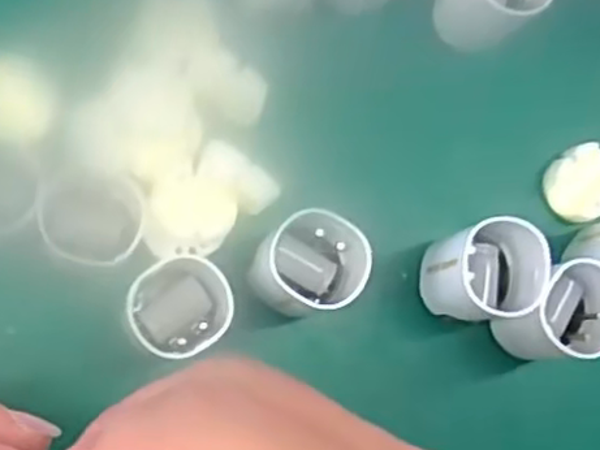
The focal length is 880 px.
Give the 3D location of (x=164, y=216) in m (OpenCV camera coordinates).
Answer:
(-0.043, -0.003, 0.279)

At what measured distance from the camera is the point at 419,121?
0.32 metres

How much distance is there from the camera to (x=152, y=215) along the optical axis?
278 millimetres

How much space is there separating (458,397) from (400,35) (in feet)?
0.42

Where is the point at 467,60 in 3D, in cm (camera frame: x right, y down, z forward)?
(5.9, -5.8, 32.7)

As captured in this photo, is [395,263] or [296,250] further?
[395,263]

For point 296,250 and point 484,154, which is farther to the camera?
point 484,154

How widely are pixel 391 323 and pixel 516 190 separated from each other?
67 mm

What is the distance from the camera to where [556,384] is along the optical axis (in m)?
0.31

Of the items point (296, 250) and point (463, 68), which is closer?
point (296, 250)

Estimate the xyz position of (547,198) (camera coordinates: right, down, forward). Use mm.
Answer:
(86, -9, 321)

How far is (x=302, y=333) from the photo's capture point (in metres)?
0.29

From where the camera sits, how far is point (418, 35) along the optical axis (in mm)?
325

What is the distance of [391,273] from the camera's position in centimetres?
30.5

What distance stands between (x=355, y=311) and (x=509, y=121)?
9.0cm

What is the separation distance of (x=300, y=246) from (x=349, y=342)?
4.3cm

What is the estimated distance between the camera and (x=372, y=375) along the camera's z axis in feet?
0.98

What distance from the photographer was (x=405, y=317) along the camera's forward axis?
0.997ft

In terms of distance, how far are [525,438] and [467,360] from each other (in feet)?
0.11

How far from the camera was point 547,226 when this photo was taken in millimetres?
322

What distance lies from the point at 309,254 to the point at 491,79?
103 millimetres
